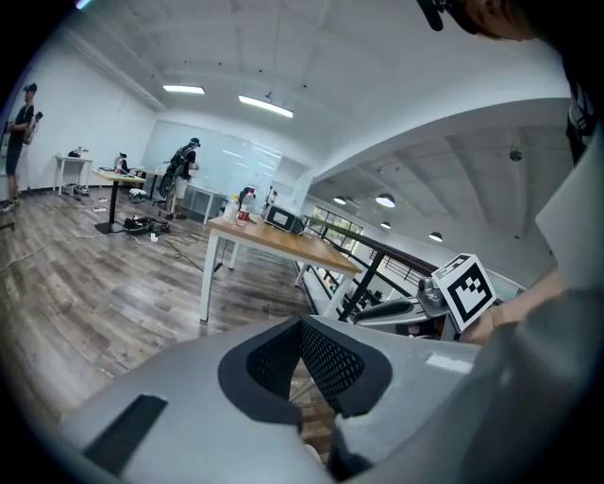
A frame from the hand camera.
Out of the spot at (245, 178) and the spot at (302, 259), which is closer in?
The spot at (302, 259) sits closer.

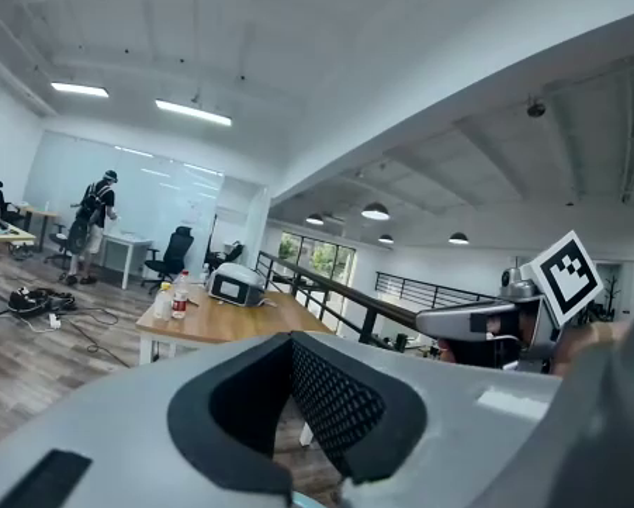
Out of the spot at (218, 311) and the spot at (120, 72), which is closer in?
The spot at (218, 311) sits closer.

